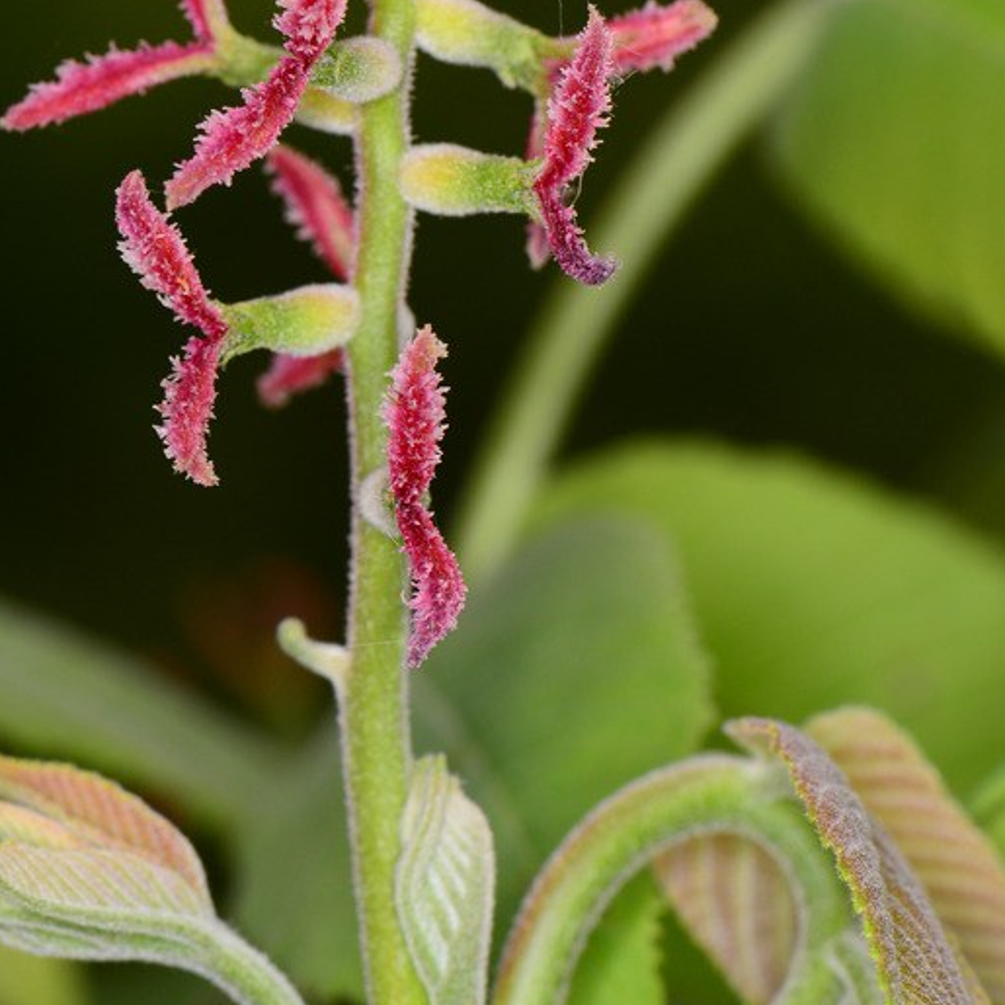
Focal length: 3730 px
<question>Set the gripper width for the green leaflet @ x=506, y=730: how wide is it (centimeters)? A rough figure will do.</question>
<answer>2 centimeters.</answer>
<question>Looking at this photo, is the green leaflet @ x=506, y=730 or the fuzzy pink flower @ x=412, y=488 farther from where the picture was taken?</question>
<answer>The green leaflet.</answer>
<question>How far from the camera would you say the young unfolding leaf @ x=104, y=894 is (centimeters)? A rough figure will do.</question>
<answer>17 centimeters.</answer>
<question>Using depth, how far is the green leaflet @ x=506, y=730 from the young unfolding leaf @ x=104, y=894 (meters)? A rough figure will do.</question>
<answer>0.05 meters.</answer>
